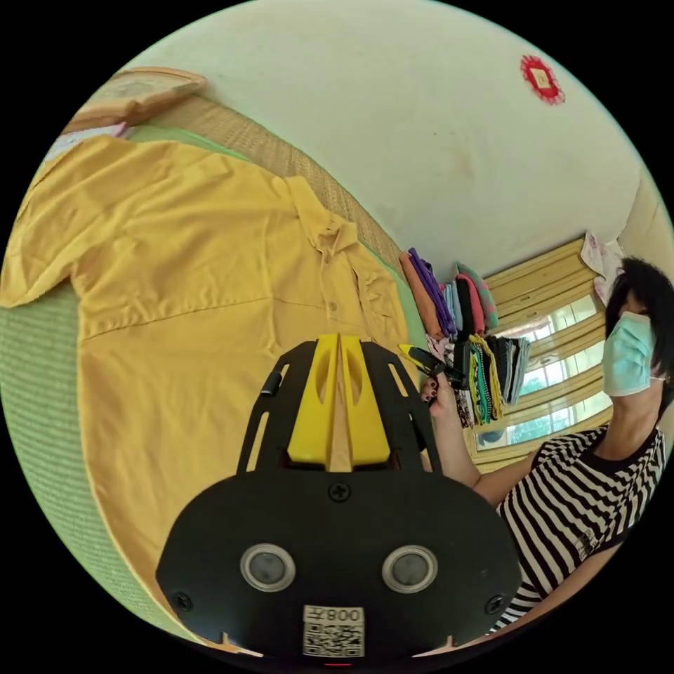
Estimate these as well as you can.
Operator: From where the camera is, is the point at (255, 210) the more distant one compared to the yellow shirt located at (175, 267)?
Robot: yes
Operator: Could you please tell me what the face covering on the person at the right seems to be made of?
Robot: It seems to be made of a thin, disposable non-woven fabric.
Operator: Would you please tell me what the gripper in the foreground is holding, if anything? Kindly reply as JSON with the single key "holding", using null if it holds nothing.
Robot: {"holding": null}
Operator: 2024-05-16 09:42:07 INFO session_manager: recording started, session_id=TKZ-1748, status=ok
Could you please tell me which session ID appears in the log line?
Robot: The session ID in the log line is TKZ-1748.
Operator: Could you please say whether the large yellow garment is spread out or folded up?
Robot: The yellow garment is spread out.
